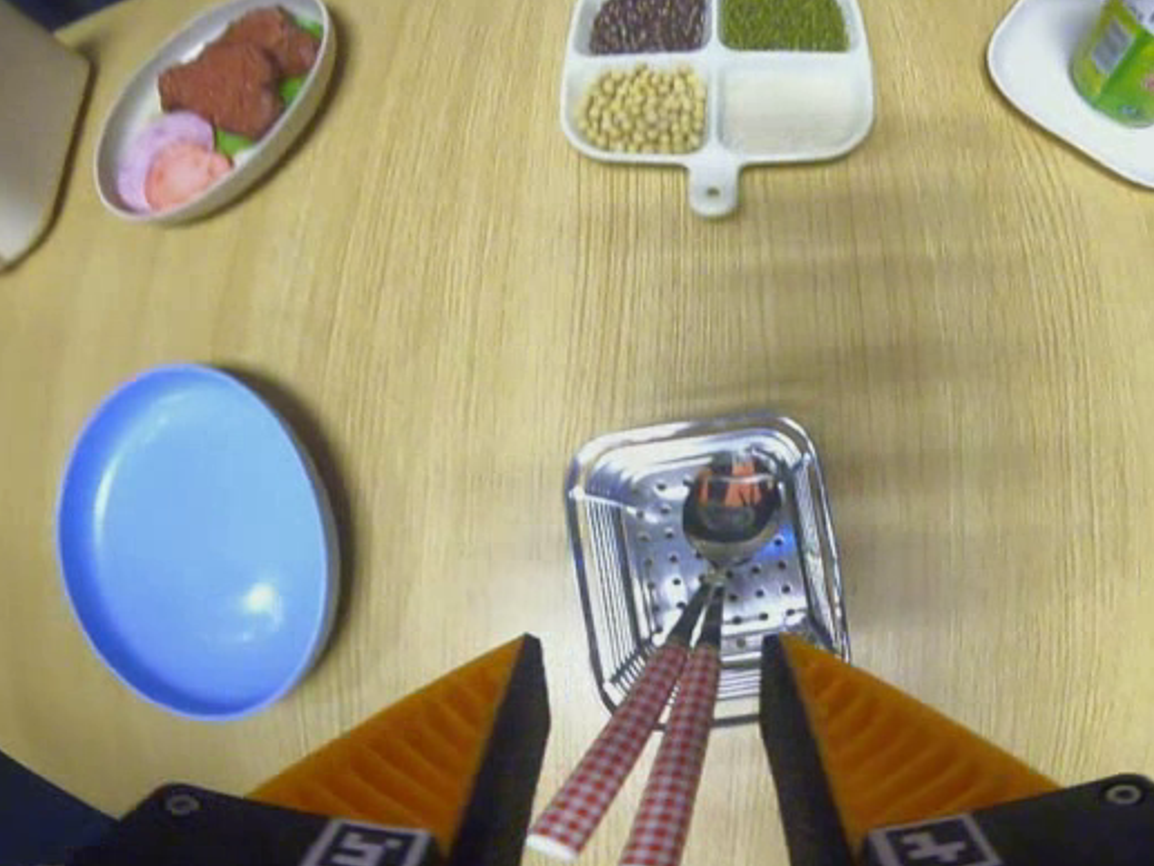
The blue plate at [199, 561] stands 0.020 meters high.
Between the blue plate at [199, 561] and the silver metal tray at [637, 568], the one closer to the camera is the silver metal tray.
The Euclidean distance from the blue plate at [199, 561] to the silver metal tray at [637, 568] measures 0.268 meters.
